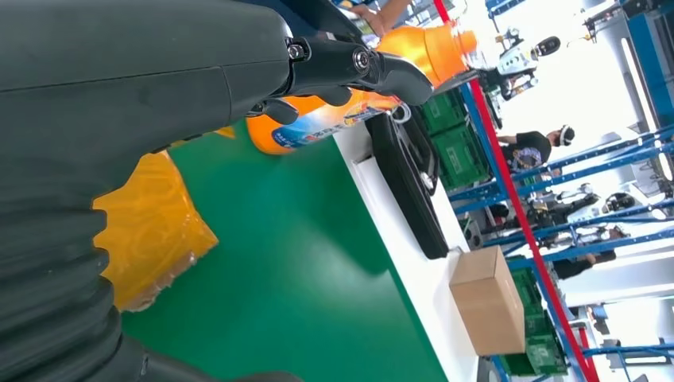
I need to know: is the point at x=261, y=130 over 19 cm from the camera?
yep
